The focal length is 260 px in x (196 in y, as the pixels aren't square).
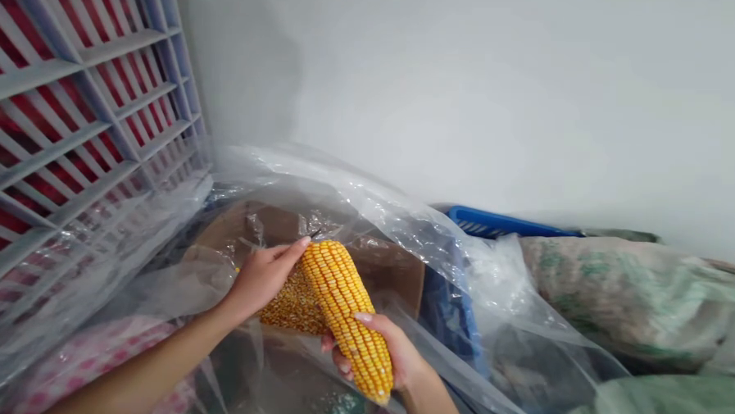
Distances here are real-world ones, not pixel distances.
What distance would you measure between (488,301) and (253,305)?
0.378 meters

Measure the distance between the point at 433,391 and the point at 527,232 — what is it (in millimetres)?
530

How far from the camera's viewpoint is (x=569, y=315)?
47.7cm

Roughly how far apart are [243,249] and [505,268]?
1.570ft

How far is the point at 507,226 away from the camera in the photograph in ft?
2.174

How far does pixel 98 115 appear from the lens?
0.659ft

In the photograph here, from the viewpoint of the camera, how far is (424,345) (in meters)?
0.357

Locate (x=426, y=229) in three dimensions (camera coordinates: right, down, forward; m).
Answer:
(0.085, 0.046, 0.394)

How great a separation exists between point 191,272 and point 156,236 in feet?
0.431

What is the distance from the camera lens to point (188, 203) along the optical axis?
0.280 m

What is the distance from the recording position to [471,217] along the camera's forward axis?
0.631m

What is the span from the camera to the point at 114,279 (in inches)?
7.85

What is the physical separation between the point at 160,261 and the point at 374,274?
0.552 m

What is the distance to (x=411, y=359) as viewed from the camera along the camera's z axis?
25.7 cm

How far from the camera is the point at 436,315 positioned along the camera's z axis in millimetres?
436

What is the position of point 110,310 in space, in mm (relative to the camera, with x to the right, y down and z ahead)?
(-268, 143, 230)

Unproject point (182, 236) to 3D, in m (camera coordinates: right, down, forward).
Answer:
(-0.334, 0.070, 0.424)
